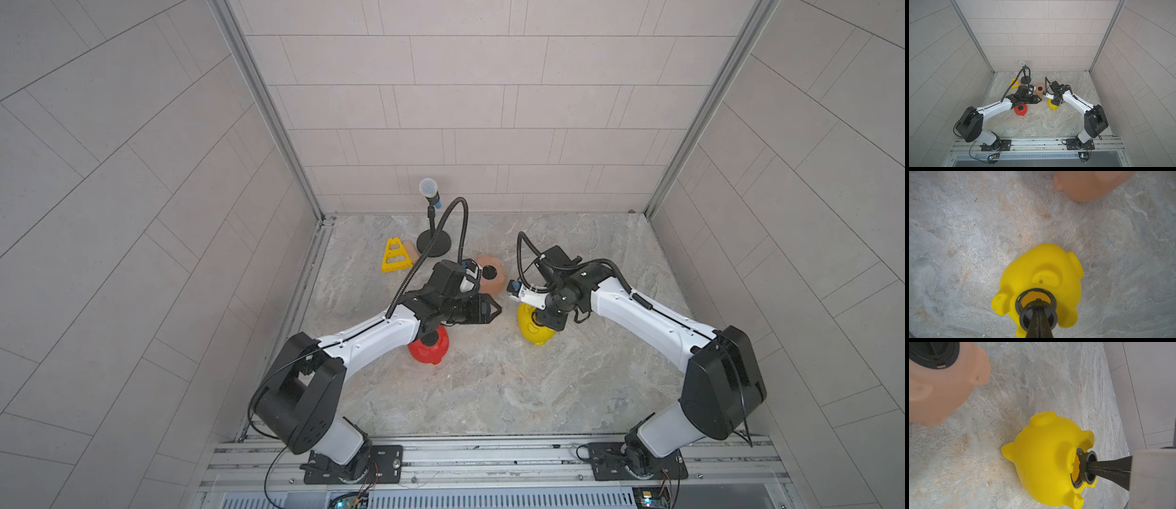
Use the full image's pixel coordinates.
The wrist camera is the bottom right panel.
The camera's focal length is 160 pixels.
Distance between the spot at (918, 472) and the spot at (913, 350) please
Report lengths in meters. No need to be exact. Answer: 0.11
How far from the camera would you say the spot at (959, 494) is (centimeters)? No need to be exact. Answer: 17
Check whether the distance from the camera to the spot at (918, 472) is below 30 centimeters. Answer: Yes.
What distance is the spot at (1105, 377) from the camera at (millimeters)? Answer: 560
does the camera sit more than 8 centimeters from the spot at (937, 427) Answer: Yes.
